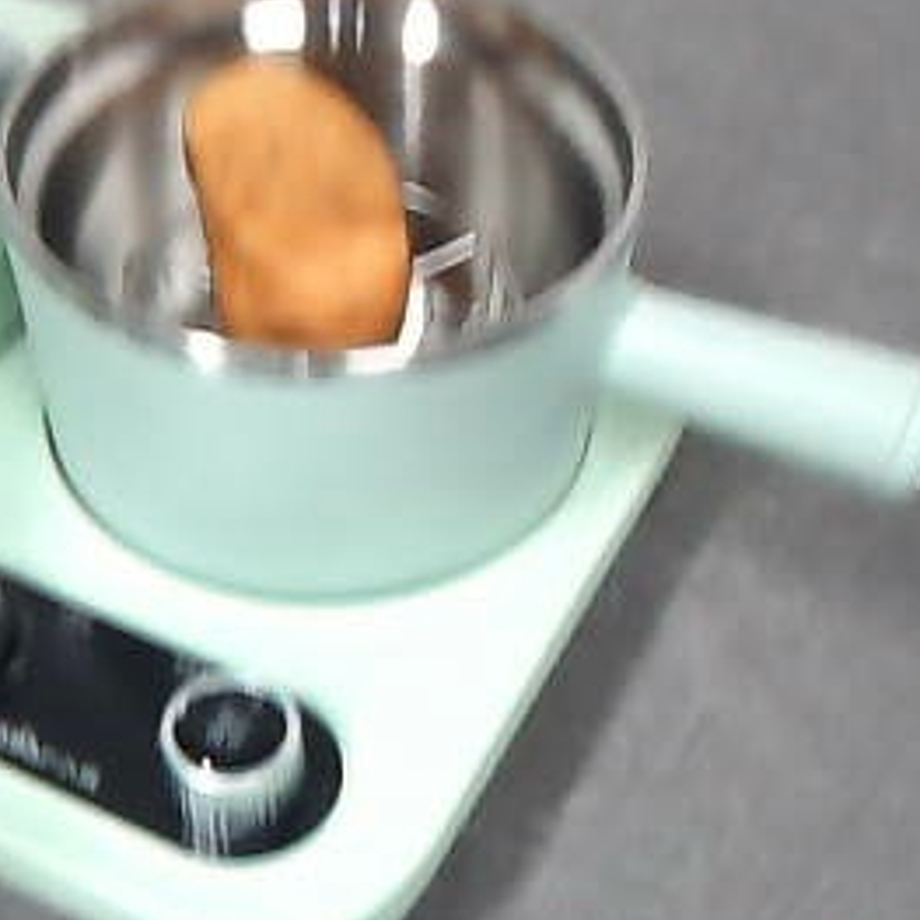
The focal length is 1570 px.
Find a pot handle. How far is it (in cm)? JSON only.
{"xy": [844, 407], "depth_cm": 36.4}
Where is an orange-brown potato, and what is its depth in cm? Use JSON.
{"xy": [299, 187], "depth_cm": 37.5}
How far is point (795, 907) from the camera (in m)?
0.418
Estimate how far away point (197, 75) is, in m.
0.418
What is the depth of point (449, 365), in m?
0.345
